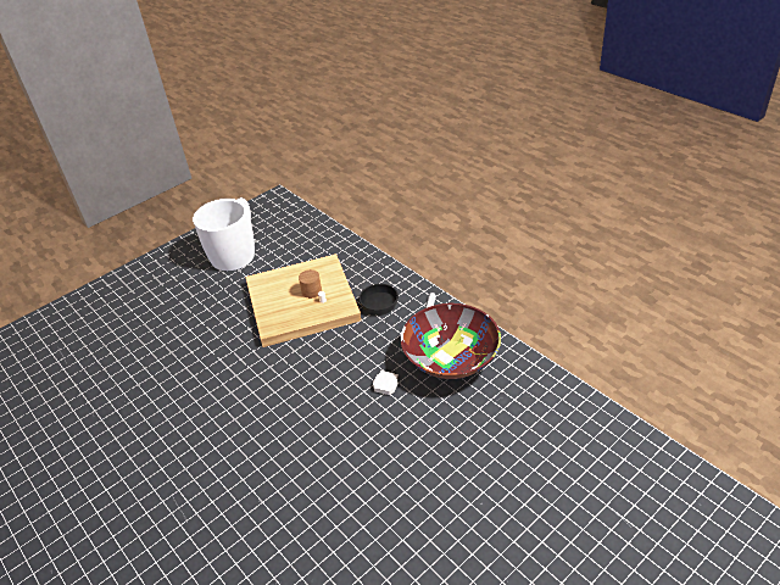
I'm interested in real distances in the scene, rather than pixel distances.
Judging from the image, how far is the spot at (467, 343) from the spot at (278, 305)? 275 mm.
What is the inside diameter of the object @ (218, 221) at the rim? 73 mm.
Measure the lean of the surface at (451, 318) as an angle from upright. 36 deg.
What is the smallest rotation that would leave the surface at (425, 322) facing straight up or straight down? 57 deg.
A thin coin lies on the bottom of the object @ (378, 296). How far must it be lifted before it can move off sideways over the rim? 13 mm.
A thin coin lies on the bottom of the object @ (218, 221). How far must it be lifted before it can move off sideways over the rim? 77 mm.
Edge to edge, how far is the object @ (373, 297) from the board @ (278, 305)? 6 mm.
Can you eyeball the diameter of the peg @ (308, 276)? 30 mm.
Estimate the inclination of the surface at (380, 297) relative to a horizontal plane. 3 deg.
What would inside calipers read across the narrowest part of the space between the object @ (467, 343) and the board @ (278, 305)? 88 mm.
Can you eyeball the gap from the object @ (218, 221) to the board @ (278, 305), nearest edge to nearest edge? 40 mm.
